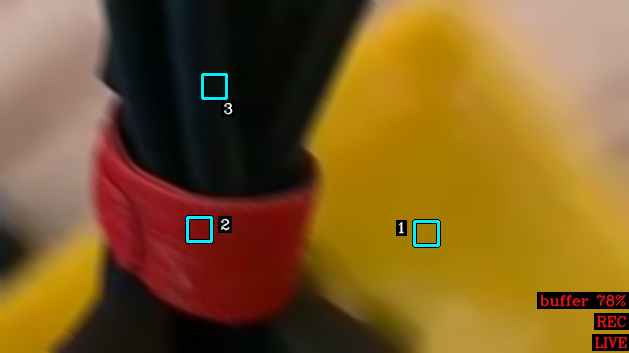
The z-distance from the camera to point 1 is ten inches.
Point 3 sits three inches from the camera.
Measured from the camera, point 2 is three inches away.
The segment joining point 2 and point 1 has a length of seven inches.
